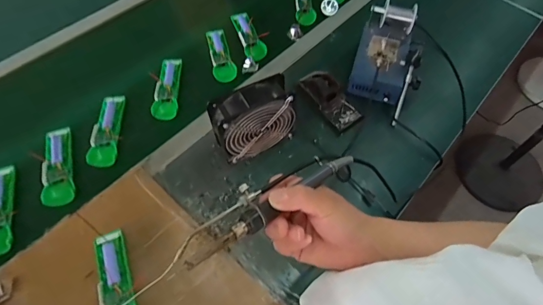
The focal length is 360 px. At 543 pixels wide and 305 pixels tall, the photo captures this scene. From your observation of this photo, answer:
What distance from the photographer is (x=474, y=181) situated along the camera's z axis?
1293 mm

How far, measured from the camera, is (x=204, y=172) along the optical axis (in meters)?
0.701

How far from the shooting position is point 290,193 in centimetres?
31.8

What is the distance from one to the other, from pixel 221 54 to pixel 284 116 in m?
0.250

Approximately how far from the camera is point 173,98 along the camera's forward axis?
0.758m

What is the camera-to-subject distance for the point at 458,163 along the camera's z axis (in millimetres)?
1304

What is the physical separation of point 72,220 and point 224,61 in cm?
41.1

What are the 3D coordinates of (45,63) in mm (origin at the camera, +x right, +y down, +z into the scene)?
(-769, -310, 1307)

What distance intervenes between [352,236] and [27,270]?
543 millimetres

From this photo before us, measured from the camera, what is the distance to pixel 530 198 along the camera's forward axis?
1221 mm

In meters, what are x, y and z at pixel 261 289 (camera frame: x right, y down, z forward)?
(-0.013, 0.220, 0.600)

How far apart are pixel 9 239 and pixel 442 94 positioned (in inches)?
35.11

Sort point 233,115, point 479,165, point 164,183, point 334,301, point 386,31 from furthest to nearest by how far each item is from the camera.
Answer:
point 479,165
point 386,31
point 164,183
point 233,115
point 334,301

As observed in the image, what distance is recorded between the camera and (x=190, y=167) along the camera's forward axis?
706 millimetres

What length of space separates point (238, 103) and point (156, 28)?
855 millimetres

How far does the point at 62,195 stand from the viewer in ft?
2.192

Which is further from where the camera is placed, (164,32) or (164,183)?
(164,32)

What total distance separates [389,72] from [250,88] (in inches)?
11.44

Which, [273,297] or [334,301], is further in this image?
[273,297]

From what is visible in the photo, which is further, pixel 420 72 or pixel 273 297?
pixel 420 72

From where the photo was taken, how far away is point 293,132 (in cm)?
72.4

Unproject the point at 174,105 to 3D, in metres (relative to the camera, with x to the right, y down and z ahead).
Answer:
(-0.193, -0.098, 0.752)

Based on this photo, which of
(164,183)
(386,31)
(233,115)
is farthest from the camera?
(386,31)
